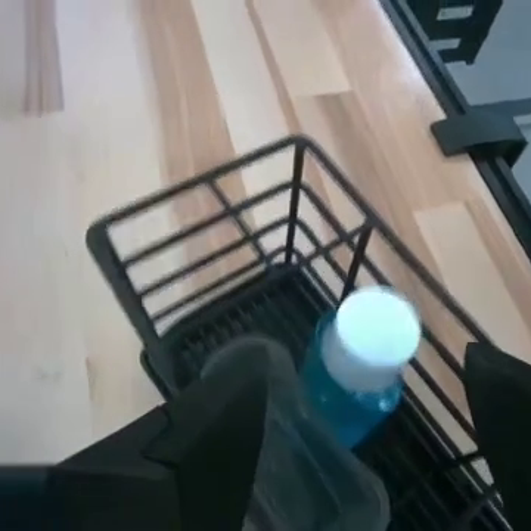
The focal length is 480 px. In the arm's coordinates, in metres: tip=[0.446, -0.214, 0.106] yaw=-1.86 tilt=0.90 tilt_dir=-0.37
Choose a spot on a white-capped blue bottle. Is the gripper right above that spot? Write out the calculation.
White-capped blue bottle: at (365, 344)
Spot straight below the gripper: (357, 382)
Offset right in the image: about 0.001 m
Offset up in the image: about 0.008 m
Image right, in the arm's axes = (cos(yaw), sin(yaw)) = (cos(-1.86), sin(-1.86)) = (-0.285, -0.958)
Image up, in the arm's axes = (-sin(yaw), cos(yaw)) = (0.958, -0.285)
Move = offset right * image right + offset up * image up = 0.001 * (-0.285, -0.958) + 0.008 * (0.958, -0.285) = (0.007, -0.003) m
New position = tip + move = (0.446, -0.214) + (0.007, -0.003) = (0.453, -0.217) m
Distance to move = sqrt(0.007^2 + (-0.003)^2) = 0.008 m
Lined up (within 0.02 m)? 0.008 < 0.02, so yes
